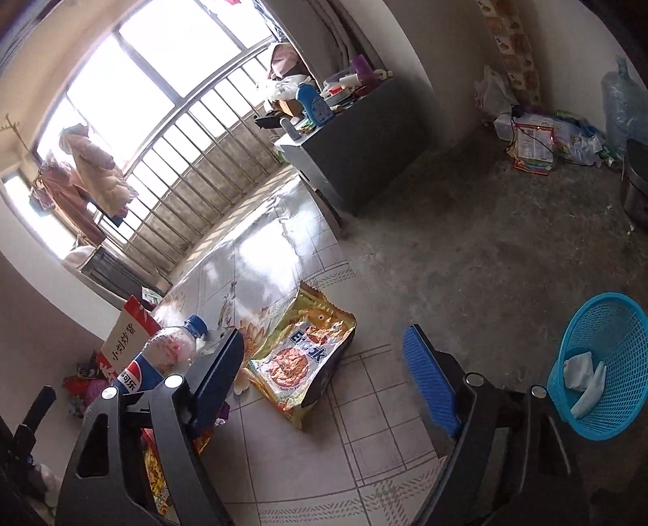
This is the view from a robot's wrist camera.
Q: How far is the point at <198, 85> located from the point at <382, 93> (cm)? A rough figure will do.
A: 177
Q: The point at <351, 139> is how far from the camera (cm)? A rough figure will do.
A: 90
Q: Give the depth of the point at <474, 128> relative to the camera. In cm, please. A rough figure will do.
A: 95
